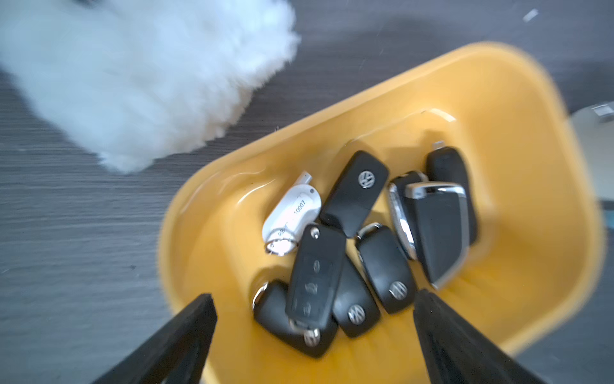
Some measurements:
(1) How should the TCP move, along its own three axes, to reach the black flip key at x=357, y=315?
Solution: Right: 3.3 cm, down: 6.4 cm, forward: 3.9 cm.
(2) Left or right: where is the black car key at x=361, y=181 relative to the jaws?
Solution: Right.
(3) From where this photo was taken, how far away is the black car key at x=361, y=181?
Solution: 15.7 cm.
